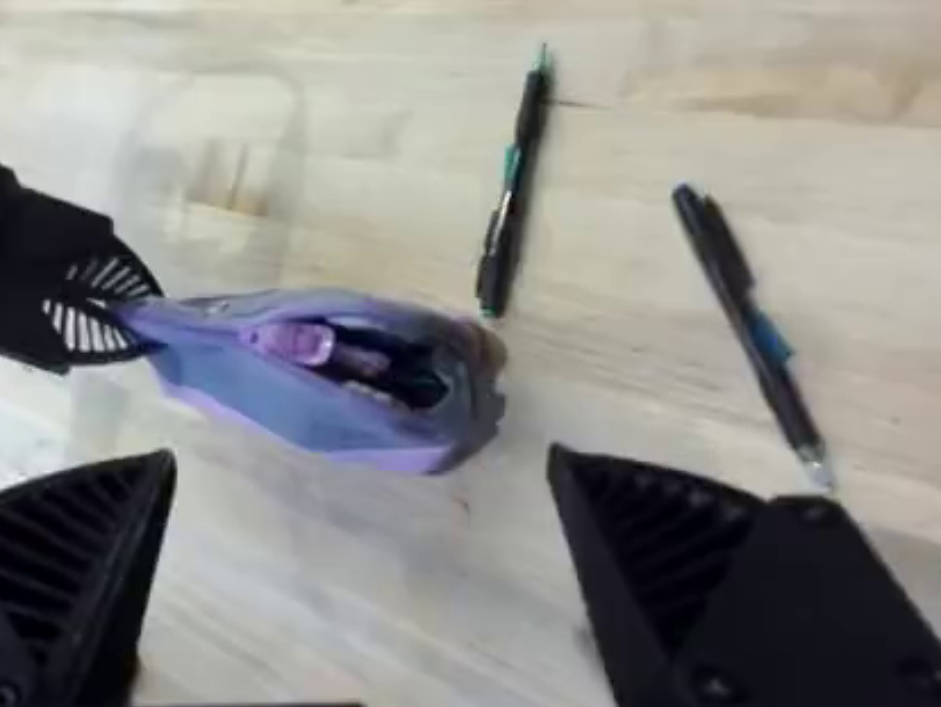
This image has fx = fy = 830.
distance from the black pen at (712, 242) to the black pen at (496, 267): 10 centimeters.
